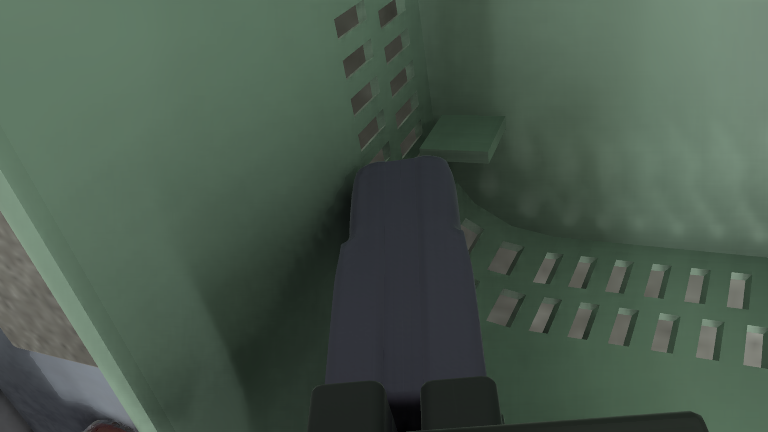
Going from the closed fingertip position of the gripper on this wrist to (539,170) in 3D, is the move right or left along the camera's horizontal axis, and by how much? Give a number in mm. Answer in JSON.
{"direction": "right", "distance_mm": 34}

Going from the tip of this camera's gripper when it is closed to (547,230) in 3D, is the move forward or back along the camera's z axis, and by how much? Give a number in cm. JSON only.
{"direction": "forward", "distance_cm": 2.8}

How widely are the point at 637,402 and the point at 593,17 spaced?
80 mm

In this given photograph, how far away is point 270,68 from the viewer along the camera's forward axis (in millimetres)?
102

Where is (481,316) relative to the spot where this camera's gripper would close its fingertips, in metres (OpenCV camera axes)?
(0.019, 0.030, 0.015)

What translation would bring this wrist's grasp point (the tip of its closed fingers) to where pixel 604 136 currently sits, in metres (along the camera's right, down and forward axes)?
(0.046, -0.012, 0.008)

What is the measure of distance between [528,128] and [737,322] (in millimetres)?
63

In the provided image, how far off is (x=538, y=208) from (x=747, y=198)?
47 millimetres

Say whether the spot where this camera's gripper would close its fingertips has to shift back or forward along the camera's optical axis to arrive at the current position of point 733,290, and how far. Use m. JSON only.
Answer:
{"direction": "forward", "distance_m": 0.021}

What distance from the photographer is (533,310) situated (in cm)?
14.5

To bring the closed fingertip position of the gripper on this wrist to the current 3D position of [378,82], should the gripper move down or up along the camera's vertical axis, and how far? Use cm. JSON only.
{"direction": "up", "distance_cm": 2.3}

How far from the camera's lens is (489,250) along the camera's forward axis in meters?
0.157

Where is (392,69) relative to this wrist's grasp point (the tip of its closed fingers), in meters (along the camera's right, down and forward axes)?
(-0.003, -0.026, 0.002)

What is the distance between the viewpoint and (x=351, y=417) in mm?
80

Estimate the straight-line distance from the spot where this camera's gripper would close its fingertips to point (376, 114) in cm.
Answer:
1.7

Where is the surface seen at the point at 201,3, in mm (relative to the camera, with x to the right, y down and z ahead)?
(-27, -31, 88)

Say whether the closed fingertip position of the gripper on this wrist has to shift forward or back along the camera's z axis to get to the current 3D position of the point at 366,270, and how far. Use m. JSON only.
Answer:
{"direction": "back", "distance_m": 0.028}

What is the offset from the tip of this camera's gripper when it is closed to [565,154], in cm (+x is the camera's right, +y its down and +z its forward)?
(3.9, -0.9, 1.4)

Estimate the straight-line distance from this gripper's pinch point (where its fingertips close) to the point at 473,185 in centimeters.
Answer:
3.5

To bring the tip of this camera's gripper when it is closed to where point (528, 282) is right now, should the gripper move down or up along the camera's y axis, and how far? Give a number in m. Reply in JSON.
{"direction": "down", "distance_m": 0.023}
